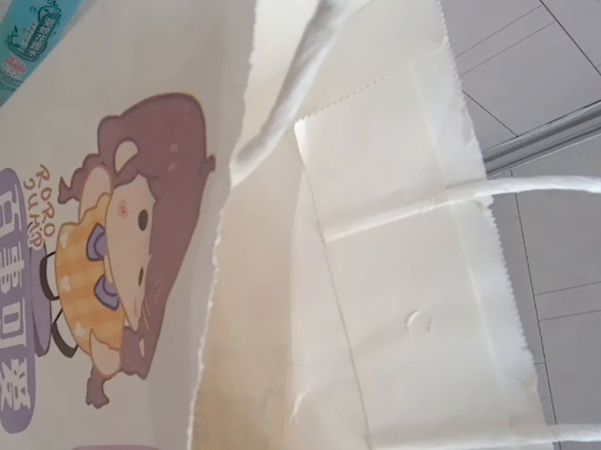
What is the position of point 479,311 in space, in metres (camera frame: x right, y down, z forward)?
(0.062, 0.031, 0.200)

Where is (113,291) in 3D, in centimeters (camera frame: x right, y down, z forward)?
(-5.1, 1.7, 12.7)

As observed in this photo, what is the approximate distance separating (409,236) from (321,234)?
0.036 metres

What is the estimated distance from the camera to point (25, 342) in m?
0.160

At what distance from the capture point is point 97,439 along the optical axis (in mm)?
127

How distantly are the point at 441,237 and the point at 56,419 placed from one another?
15.3 centimetres

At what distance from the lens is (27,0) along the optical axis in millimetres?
269

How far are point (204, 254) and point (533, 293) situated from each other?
0.902 meters

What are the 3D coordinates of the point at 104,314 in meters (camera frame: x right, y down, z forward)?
(-0.054, 0.023, 0.128)

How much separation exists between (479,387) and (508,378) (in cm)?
1.0

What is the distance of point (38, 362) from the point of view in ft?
0.502

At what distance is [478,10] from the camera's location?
0.690m

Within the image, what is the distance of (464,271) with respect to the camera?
20.3cm

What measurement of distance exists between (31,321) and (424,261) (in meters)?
0.150

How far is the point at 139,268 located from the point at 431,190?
125 millimetres

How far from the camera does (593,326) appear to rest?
0.850 m

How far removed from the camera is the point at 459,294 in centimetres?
20.3

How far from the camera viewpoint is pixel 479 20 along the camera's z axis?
70.5 centimetres
